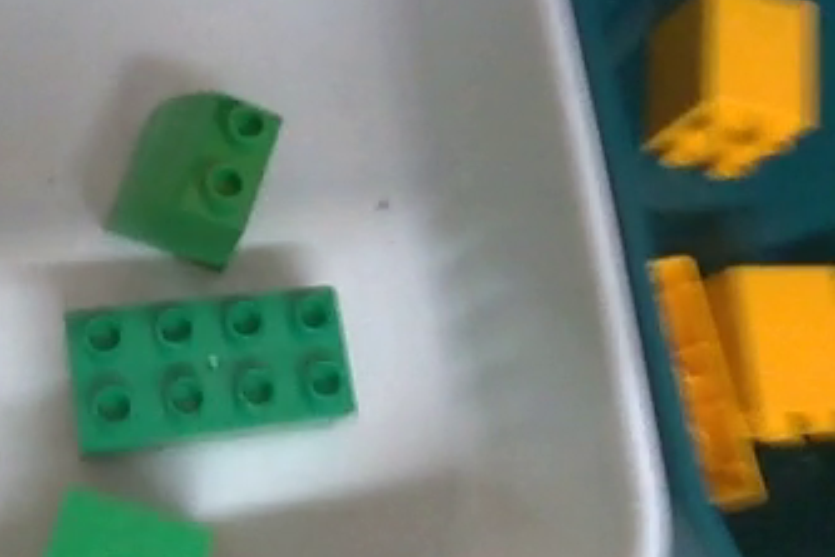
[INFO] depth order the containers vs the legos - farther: the containers
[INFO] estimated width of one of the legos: 3.1 cm
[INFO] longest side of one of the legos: 6.3 cm
